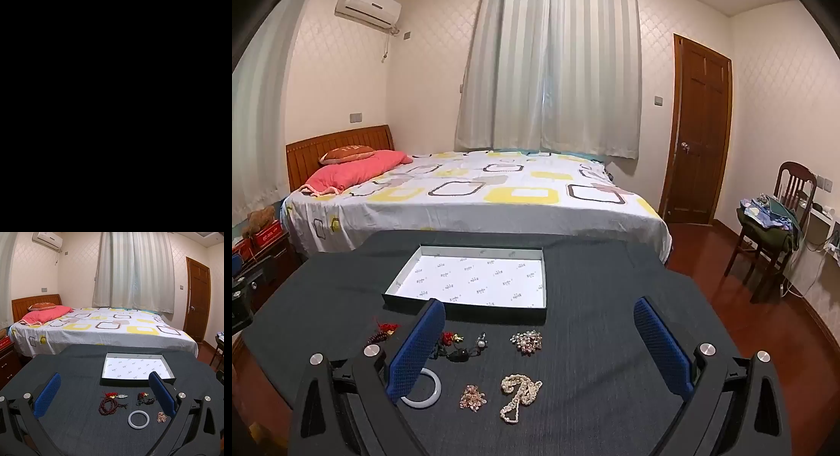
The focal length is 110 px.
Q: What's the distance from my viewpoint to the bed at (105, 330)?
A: 0.830 m
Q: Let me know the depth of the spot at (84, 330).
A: 0.833 m
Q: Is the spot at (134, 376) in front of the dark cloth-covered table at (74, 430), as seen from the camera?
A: no
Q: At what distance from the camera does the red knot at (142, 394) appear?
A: 0.355 m
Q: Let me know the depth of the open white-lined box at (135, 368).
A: 0.510 m
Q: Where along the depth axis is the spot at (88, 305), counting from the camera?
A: 2.112 m
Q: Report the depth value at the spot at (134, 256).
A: 1.506 m
